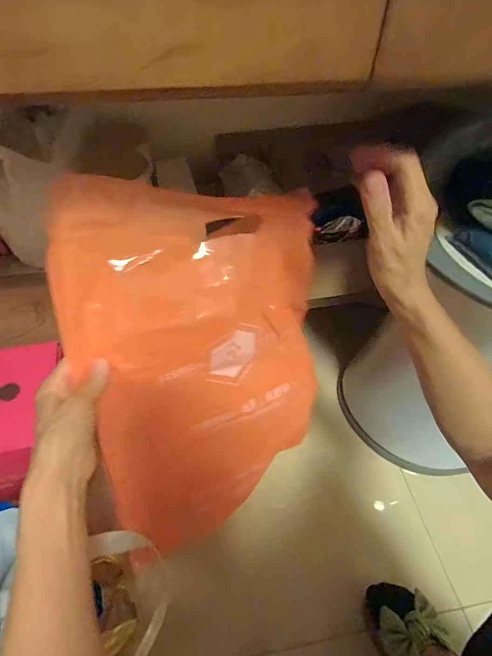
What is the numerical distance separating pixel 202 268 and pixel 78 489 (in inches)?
8.99

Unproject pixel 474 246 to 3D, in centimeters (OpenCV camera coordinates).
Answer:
(28.2, -10.1, 46.2)

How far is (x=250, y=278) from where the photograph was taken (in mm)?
401

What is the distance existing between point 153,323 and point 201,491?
0.25 m

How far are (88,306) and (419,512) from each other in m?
0.67

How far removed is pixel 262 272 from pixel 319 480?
1.767 ft

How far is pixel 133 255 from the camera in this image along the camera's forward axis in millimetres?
346

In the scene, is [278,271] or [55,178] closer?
[278,271]

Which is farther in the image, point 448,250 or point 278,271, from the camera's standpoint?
point 448,250

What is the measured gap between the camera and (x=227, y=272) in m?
0.39

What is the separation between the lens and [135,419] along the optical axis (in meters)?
0.41

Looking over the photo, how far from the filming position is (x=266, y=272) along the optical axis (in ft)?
1.34

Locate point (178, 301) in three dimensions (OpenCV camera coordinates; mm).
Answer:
(-68, -27, 378)

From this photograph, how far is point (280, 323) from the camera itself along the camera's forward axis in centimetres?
47.5

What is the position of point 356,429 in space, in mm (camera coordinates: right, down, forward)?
(223, 205, 754)

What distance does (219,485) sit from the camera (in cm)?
50.6

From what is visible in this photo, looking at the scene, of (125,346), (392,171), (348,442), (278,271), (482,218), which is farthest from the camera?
(348,442)

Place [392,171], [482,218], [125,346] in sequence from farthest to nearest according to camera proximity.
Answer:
[482,218] → [125,346] → [392,171]

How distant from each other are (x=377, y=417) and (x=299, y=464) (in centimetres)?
18.9

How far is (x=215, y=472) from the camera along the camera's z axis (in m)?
0.49

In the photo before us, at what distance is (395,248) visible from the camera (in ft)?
1.00

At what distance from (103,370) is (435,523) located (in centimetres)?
62.3
